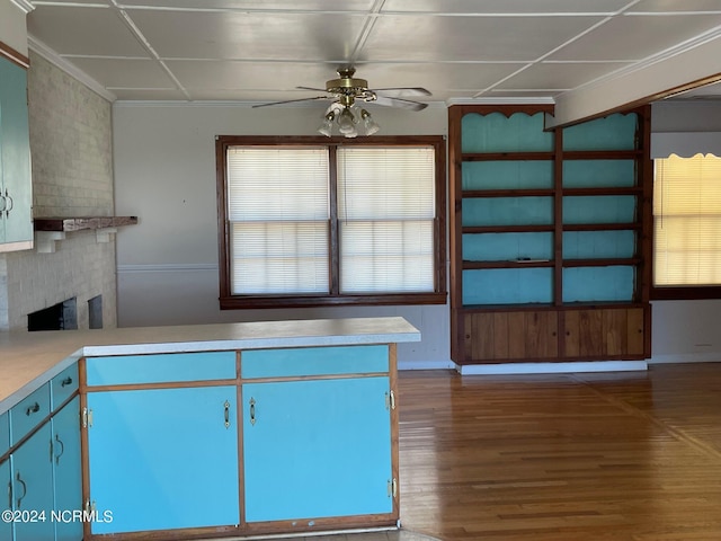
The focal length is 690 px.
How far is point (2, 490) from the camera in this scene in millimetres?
2342

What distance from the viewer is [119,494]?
125 inches

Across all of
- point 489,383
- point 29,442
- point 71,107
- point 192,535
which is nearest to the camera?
point 29,442

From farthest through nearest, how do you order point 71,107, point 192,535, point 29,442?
point 71,107, point 192,535, point 29,442

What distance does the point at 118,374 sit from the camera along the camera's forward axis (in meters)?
3.13

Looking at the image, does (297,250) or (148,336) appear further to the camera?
(297,250)

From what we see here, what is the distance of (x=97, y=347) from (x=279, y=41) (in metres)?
2.14

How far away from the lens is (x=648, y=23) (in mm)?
3834

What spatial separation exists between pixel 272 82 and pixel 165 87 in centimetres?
94

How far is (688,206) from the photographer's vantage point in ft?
23.5

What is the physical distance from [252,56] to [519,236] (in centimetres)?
347

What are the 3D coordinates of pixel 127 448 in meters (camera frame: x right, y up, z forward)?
(-1.06, -0.81, 3.17)

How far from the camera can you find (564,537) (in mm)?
3320

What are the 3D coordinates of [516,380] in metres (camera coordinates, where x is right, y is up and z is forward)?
(1.45, -1.02, 6.48)

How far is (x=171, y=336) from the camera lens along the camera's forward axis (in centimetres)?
331

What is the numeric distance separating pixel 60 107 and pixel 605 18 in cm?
351

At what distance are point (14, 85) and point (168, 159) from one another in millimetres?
3275

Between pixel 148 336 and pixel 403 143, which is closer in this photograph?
pixel 148 336

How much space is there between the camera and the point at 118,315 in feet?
21.3

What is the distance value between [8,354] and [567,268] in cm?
536

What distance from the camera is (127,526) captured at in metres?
3.19

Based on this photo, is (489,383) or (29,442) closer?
(29,442)

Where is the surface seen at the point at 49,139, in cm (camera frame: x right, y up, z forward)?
(-199, 84, 444)
